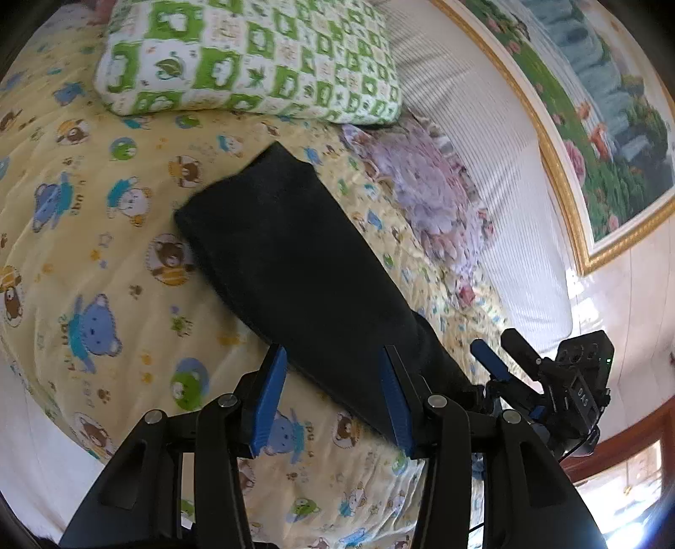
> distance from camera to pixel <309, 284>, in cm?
I'd estimate 17.5 cm.
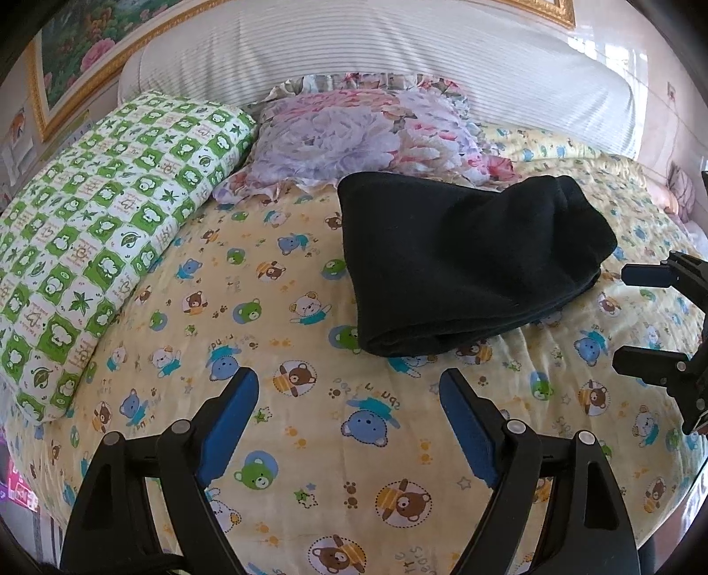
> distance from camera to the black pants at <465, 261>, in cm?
I'd estimate 16.9 cm.
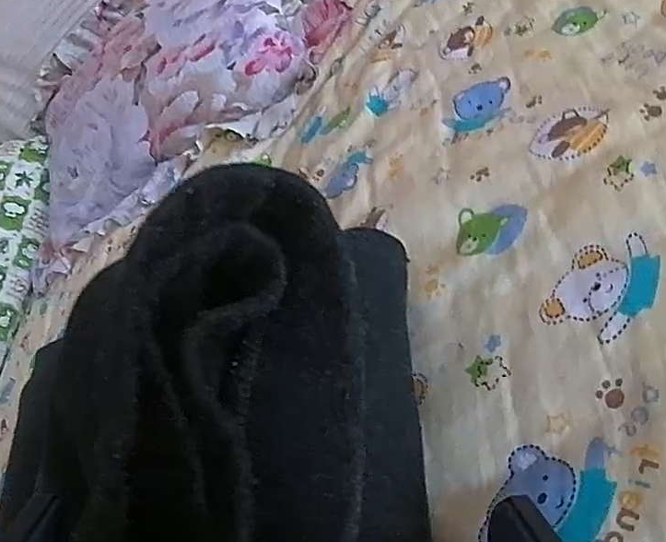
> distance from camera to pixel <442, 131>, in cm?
I'd estimate 24.2 cm.
